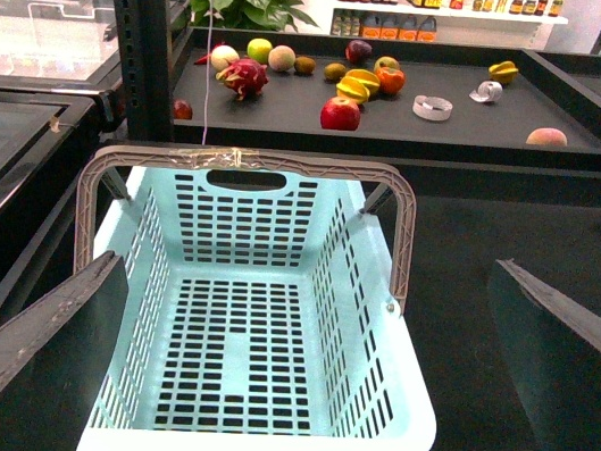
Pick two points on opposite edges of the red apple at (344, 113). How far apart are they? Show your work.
Real span ~ 9.3 cm
Endpoints: (320, 113), (359, 113)
Apparent span = 359 - 320 = 39 px
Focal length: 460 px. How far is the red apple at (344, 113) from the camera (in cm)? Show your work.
Depth = focal length * real span / apparent span = 460 * 9.3 / 39 = 109.7 cm
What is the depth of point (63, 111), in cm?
79.0
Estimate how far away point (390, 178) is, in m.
0.389
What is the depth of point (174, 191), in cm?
65.0
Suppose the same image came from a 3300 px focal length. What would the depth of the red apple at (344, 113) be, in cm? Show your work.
Depth = focal length * real span / apparent span = 3300 * 9.3 / 39 = 786.9 cm
